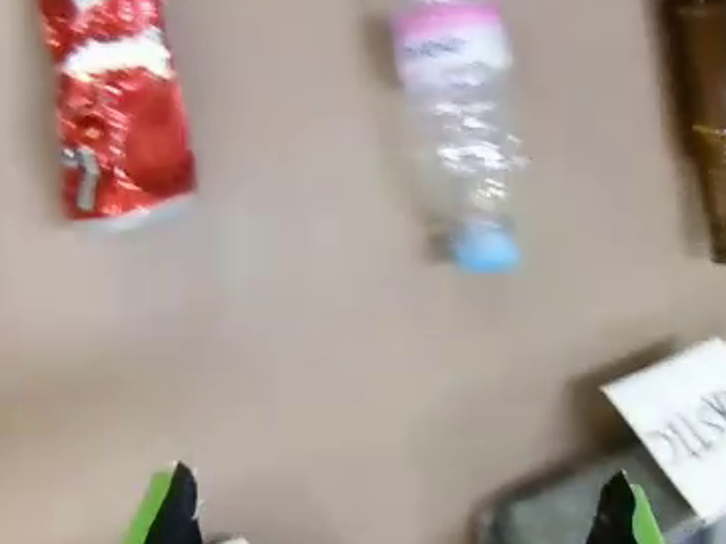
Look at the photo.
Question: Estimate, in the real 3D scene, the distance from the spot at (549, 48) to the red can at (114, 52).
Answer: 10.6 in

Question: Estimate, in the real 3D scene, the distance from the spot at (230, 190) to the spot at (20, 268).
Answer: 3.9 in

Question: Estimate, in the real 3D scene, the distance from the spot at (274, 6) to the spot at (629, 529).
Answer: 11.1 in

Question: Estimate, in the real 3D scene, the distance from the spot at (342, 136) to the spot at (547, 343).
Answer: 7.0 in

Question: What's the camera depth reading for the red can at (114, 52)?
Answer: 9.7 in

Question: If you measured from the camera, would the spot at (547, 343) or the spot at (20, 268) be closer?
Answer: the spot at (20, 268)

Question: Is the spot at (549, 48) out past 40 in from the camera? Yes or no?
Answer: no

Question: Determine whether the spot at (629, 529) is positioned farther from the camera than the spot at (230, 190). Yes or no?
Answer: no

